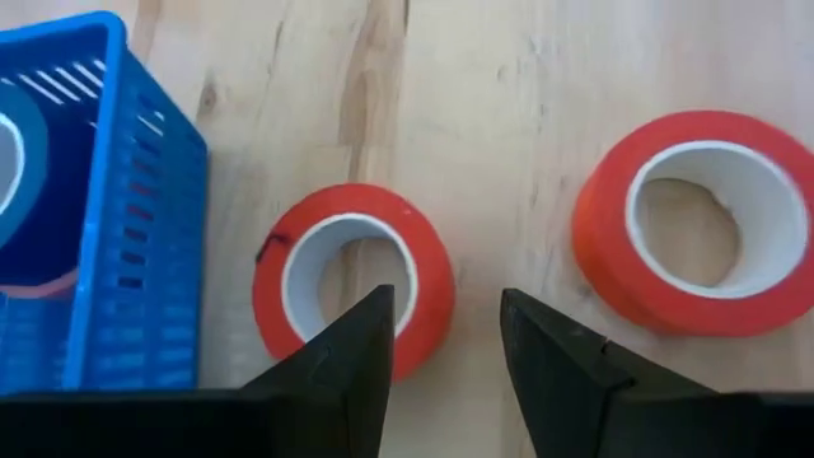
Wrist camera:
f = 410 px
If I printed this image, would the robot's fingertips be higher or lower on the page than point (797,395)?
Higher.

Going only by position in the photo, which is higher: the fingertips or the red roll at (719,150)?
The red roll at (719,150).

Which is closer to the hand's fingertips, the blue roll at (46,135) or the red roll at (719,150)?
The red roll.

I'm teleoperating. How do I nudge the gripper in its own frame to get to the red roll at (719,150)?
76 mm right, then 38 mm up, then 19 mm forward.

